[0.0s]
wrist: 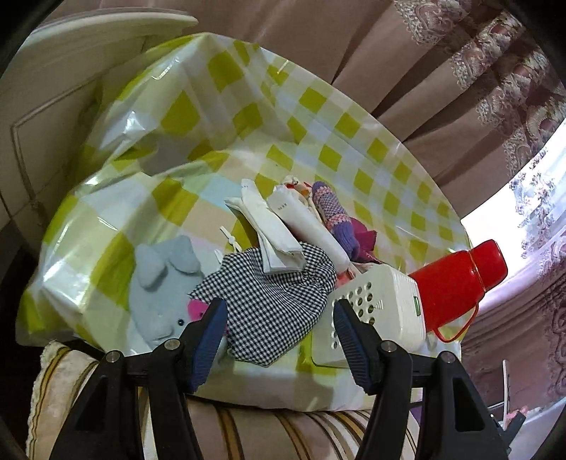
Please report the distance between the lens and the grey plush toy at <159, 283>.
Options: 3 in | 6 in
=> 6 in
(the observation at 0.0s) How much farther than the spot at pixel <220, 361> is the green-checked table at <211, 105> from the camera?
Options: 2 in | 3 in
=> 3 in
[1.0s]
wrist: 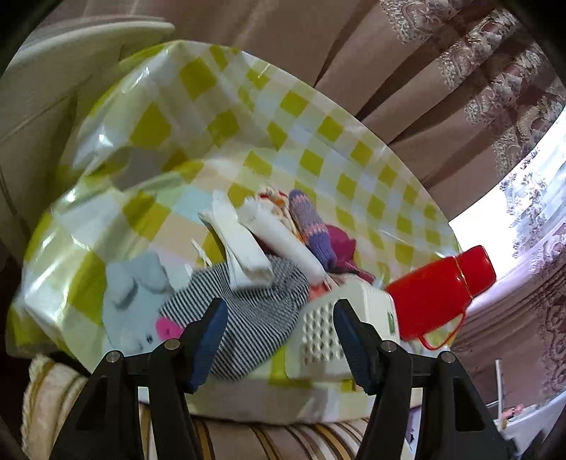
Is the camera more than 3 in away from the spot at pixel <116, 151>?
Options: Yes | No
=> Yes
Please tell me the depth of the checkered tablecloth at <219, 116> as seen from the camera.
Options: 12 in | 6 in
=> 12 in
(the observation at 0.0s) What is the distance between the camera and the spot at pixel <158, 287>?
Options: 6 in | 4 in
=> 6 in
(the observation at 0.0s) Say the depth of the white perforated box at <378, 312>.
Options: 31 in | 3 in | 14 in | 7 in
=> 7 in
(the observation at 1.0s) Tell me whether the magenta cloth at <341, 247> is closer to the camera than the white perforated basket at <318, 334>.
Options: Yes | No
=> No
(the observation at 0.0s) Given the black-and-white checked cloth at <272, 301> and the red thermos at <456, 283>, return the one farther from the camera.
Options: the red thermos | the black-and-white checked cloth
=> the red thermos
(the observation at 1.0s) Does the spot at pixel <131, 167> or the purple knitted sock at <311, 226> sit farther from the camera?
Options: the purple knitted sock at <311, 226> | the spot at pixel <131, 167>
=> the purple knitted sock at <311, 226>
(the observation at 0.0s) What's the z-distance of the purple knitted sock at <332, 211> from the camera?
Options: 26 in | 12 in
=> 12 in
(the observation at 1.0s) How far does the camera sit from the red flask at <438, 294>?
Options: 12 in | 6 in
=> 12 in
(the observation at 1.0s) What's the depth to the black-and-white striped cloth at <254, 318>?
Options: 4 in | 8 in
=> 8 in
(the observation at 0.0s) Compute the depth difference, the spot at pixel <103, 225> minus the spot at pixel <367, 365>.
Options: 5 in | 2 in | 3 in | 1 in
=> 3 in
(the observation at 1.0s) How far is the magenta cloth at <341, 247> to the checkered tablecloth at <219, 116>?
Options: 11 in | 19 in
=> 11 in
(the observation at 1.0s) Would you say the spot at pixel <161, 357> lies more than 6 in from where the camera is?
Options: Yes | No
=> No
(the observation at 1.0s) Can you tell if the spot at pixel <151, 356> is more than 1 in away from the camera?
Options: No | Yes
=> Yes
